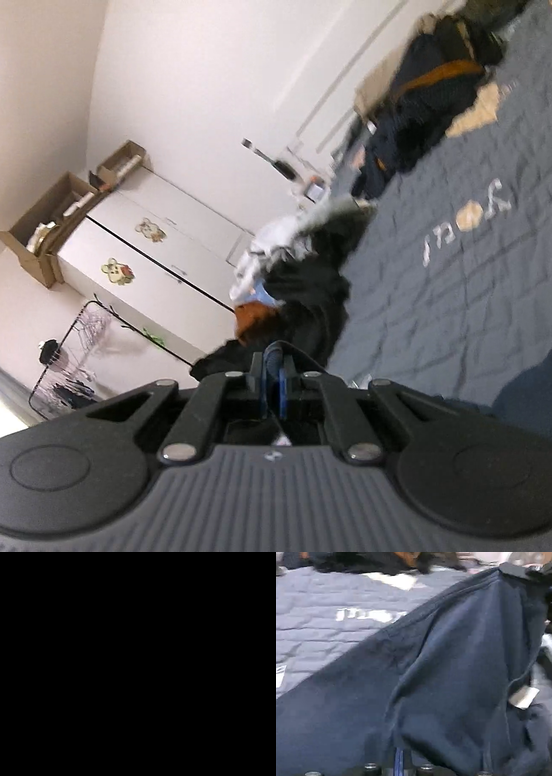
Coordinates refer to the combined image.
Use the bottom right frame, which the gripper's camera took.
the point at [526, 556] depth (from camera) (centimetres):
184.4
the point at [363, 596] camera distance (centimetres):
77.0
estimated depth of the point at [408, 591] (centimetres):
90.7
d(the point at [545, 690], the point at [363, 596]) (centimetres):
56.7
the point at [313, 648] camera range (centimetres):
49.0
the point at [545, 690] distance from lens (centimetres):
60.1
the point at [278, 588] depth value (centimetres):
67.7
